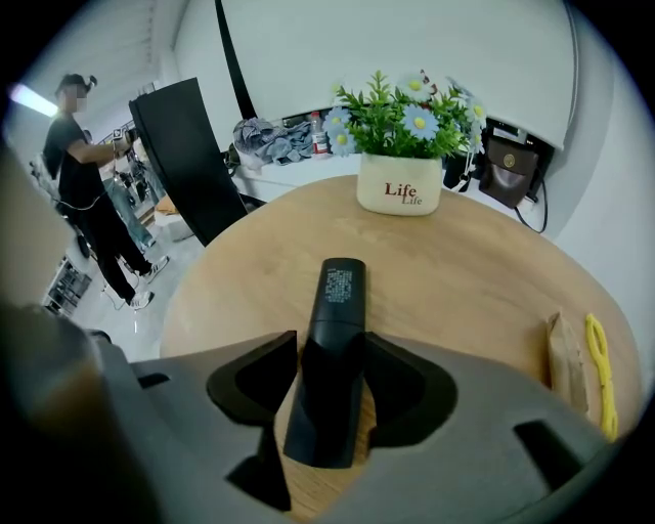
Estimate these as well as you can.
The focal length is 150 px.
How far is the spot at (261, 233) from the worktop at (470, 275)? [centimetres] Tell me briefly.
That's roughly 26 centimeters.
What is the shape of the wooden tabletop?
The wooden tabletop has a rounded shape.
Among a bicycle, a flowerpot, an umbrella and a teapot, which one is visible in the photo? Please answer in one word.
Flowerpot
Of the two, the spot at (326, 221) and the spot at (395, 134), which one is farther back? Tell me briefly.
That's the spot at (326, 221).
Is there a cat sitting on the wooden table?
No, there is not.
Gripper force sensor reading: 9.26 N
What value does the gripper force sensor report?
9.26 N
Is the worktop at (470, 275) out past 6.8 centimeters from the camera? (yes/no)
yes
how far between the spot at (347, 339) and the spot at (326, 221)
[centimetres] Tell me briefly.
Estimated: 16 centimeters.
